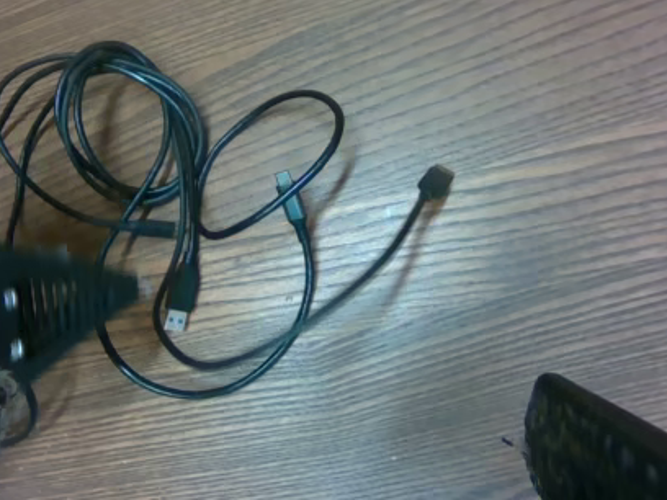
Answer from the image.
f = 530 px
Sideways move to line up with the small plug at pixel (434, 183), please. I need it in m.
right 0.092
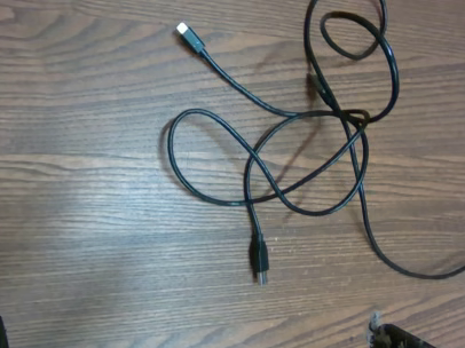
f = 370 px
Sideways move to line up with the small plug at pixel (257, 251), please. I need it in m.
right 0.061
